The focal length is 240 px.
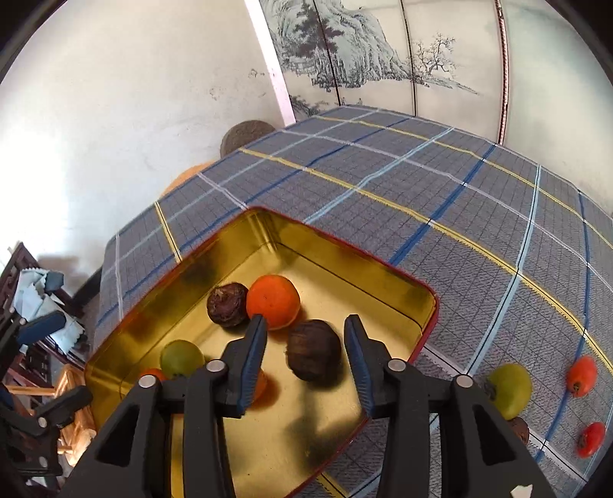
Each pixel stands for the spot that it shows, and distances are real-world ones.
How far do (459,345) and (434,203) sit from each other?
16.2cm

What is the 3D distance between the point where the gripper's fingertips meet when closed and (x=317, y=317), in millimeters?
48

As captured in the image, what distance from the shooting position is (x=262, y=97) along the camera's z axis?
1.404 m

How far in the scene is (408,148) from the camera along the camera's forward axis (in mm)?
325

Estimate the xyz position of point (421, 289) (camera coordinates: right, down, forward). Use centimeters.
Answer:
(6.5, 1.6, 12.1)

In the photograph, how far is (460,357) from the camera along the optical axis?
0.128m

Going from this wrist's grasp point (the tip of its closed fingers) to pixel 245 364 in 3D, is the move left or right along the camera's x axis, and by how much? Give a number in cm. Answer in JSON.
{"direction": "left", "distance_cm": 2.3}

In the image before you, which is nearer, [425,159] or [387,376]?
[387,376]

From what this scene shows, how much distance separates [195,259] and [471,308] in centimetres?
23.0

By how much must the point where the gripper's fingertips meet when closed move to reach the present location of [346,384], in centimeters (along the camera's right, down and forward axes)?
(2.6, 4.4, 1.0)

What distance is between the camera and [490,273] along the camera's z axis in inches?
6.33

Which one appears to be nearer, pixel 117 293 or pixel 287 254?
pixel 287 254

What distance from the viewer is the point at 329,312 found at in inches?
6.95

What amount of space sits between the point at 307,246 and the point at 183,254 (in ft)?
0.567

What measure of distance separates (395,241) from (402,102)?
1051mm

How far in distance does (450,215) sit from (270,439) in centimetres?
26.1

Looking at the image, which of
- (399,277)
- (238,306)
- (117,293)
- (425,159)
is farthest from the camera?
(425,159)

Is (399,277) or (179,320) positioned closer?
(399,277)

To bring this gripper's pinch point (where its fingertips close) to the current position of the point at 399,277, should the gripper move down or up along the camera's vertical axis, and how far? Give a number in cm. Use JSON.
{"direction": "up", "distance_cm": 2.7}

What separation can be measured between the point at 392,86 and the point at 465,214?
101.8 centimetres

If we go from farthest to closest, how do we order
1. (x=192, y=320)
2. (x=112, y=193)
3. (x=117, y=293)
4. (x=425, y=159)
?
(x=112, y=193) > (x=425, y=159) > (x=117, y=293) > (x=192, y=320)

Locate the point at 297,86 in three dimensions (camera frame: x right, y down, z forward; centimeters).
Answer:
(-5.3, -118.7, 127.8)

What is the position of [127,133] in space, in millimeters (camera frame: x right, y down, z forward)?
(-1103, -792, 983)

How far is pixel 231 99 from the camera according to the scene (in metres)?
1.285

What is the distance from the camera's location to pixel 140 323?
0.165 m

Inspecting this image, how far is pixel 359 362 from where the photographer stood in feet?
0.271

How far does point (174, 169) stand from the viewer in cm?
132.8
